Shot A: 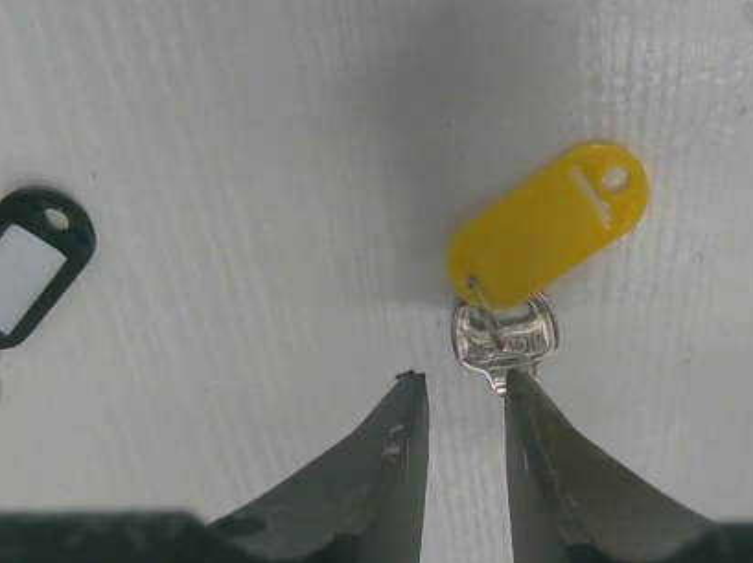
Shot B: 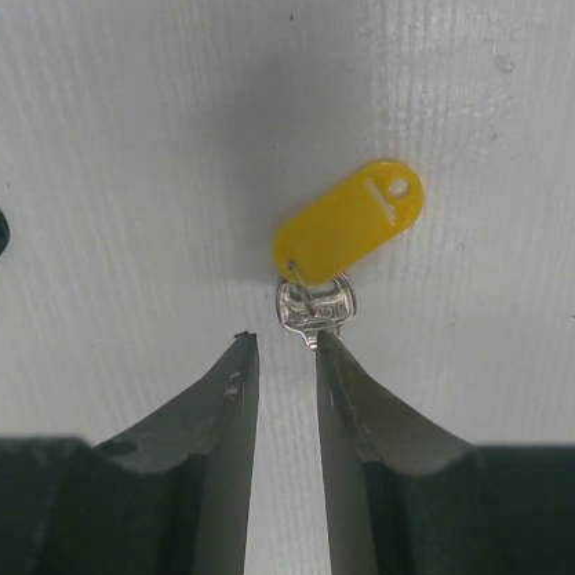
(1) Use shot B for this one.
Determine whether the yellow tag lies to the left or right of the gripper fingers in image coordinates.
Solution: right
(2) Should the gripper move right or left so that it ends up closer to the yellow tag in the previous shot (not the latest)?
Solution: right
